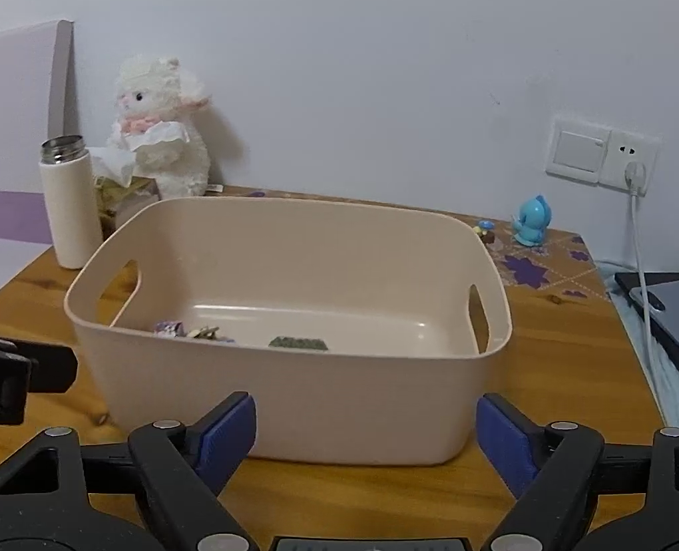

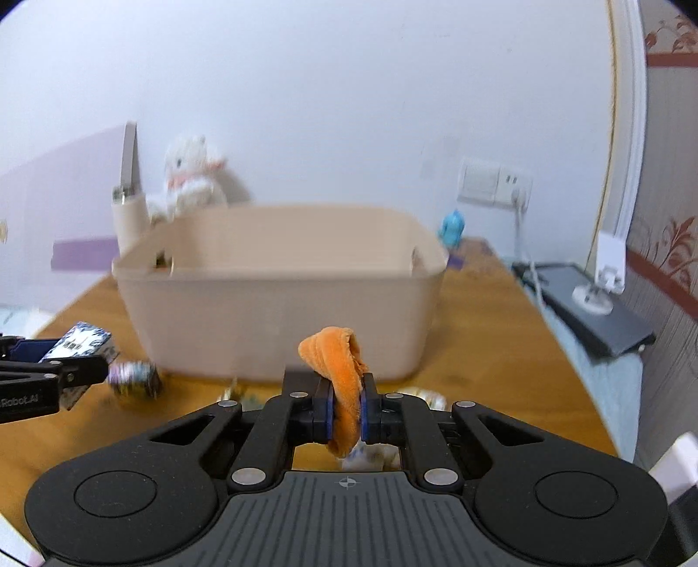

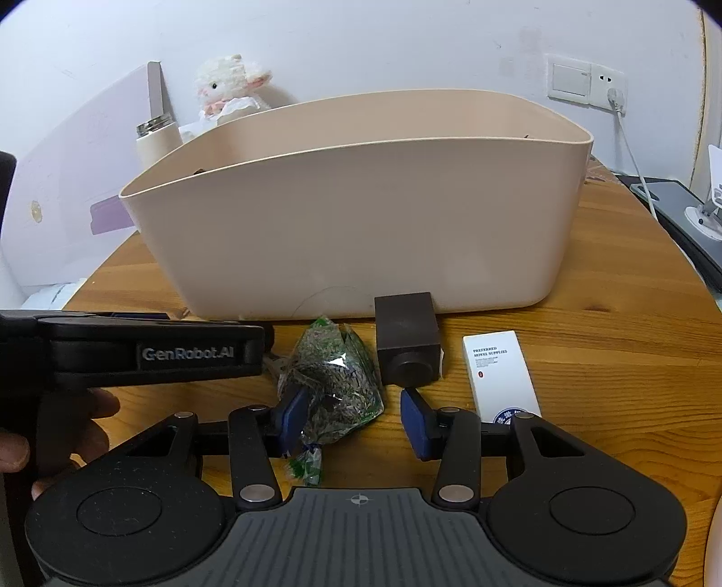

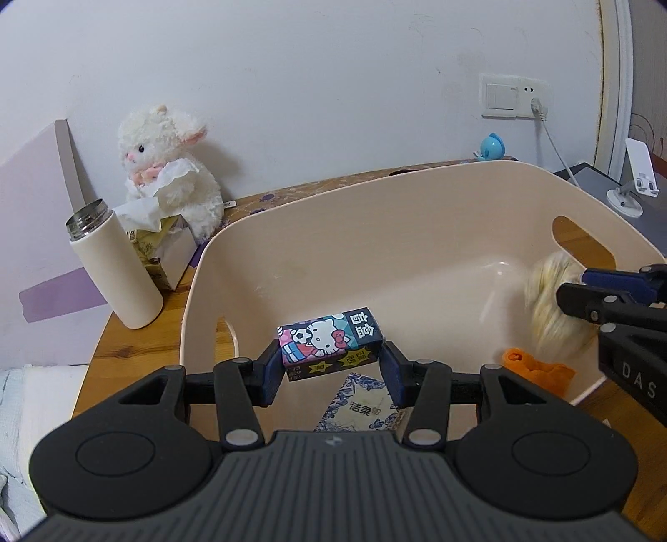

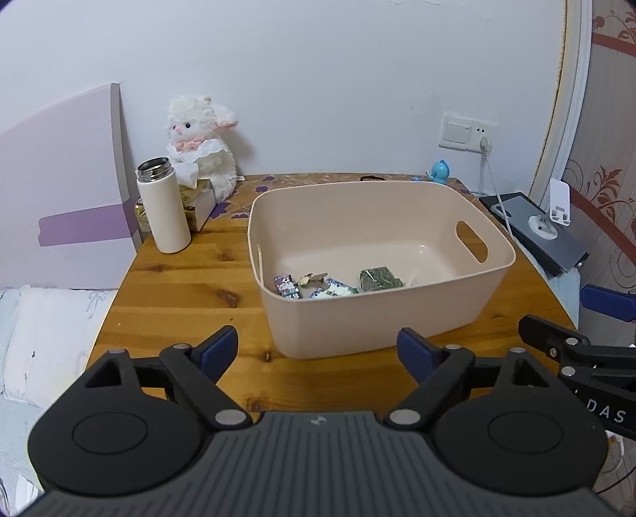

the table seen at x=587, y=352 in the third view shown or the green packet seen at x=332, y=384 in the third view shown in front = The green packet.
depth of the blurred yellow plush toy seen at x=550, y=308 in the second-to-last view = 19.3 cm.
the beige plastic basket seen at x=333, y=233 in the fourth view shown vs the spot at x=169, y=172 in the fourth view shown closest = The beige plastic basket seen at x=333, y=233 in the fourth view shown.
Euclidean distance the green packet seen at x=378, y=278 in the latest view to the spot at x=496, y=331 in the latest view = 18.6 cm.
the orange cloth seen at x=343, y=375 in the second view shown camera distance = 11.8 cm.
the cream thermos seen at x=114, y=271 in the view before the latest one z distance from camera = 27.1 cm.
